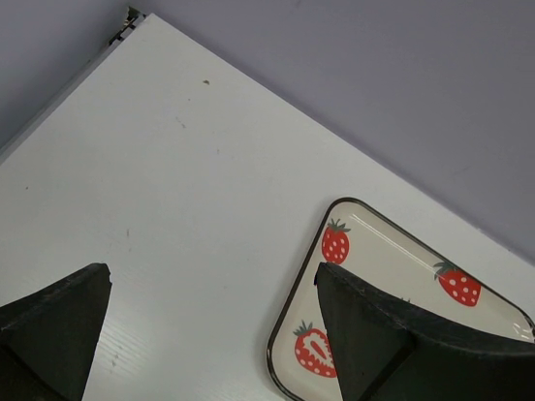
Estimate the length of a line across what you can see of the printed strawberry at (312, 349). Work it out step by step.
Actual size ≈ 5.3 cm
Edges: (306, 325), (318, 374)
Size in the image = √((318 - 306)² + (374 - 325)²) = 50 px
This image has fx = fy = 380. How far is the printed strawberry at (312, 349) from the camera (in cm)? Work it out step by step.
Depth = focal length · actual size / size in the image = 380 · 5.3 / 50 = 40.3 cm
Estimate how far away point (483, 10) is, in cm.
36.3
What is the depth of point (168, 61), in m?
0.504
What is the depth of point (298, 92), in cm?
53.4
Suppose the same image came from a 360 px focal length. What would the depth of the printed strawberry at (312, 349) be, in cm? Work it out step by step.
Depth = focal length · actual size / size in the image = 360 · 5.3 / 50 = 38.2 cm
